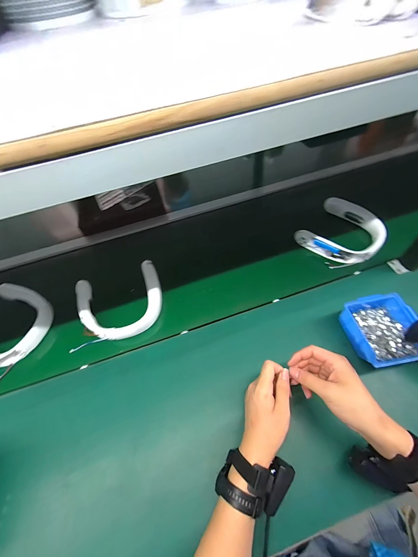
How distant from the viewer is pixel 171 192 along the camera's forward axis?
1682mm

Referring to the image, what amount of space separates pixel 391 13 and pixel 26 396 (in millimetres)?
890

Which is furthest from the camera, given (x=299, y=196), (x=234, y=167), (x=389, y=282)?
(x=234, y=167)

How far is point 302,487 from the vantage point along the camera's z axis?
1.459ft

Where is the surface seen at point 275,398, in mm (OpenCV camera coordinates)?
(112, 202, 392)

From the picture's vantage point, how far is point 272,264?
805 millimetres

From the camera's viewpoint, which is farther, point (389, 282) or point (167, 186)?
point (167, 186)

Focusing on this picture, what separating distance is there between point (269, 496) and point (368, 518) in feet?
0.759

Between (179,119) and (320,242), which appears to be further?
(320,242)

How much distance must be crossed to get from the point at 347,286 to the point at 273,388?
520 mm

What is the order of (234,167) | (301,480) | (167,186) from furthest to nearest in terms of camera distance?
(167,186)
(234,167)
(301,480)

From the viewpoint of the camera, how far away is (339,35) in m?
0.348

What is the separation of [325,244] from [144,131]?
597 mm

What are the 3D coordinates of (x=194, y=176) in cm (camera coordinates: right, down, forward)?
(-9.6, -67.8, 155.1)

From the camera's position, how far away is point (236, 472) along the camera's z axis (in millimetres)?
360

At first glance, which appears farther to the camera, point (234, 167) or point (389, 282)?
point (234, 167)

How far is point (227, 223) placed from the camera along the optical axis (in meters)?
0.907

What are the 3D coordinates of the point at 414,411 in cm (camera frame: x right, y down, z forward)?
(44.5, 28.9, 50.5)

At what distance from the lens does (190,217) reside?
2.911ft

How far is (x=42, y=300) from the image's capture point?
635 mm

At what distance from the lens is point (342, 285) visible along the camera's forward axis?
0.763 metres

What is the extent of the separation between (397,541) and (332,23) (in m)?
0.852

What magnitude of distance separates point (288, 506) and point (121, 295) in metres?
0.733
